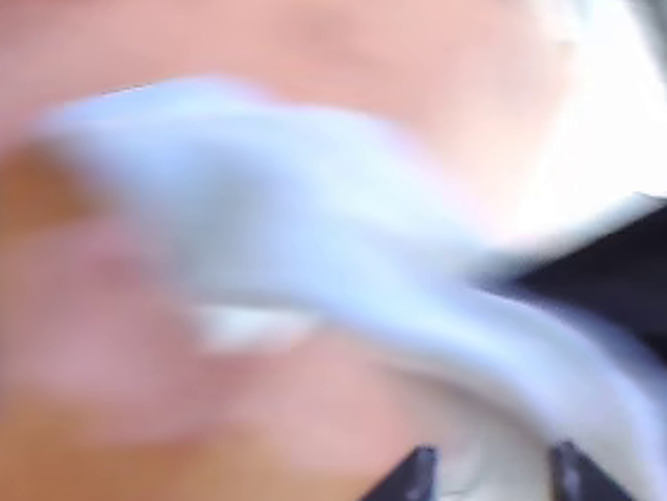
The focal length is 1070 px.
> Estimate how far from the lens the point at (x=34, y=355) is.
Roughly 325 mm from the viewpoint.
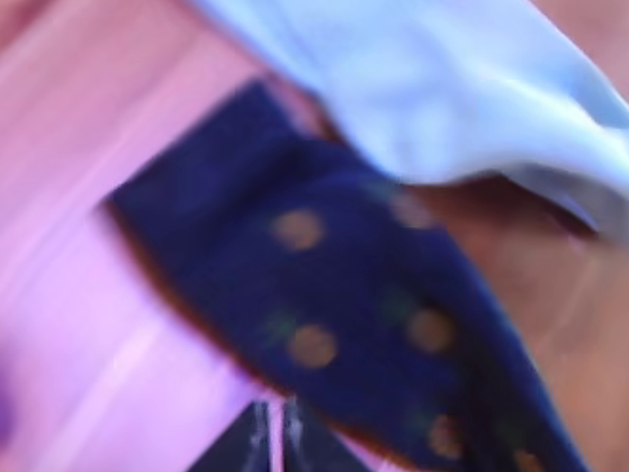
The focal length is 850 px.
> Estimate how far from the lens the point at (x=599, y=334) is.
Roughly 341 mm from the viewpoint.
